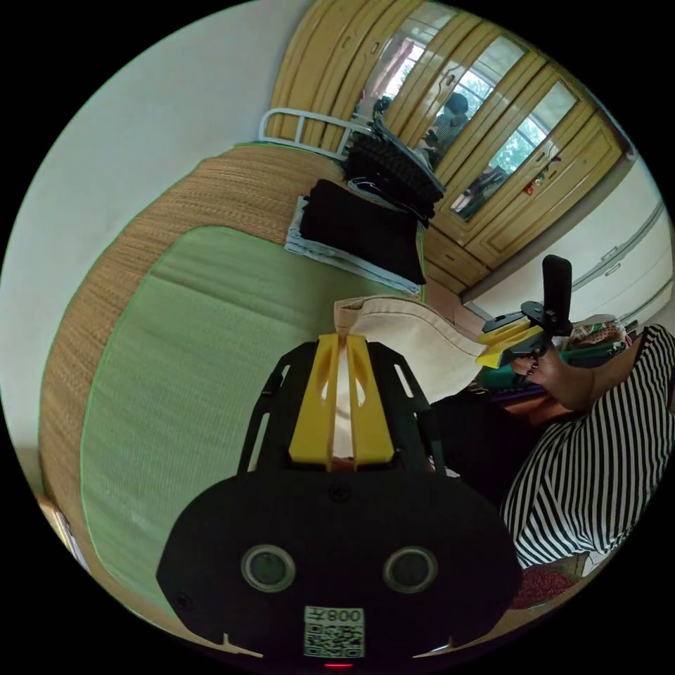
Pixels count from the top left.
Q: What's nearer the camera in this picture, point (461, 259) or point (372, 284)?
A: point (372, 284)
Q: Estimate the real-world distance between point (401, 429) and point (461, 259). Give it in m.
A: 1.847 meters
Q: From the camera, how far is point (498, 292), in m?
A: 1.448 meters
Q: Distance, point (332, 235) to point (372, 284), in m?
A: 0.193 meters
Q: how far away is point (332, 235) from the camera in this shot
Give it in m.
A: 0.520 meters
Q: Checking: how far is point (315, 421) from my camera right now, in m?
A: 0.074 meters
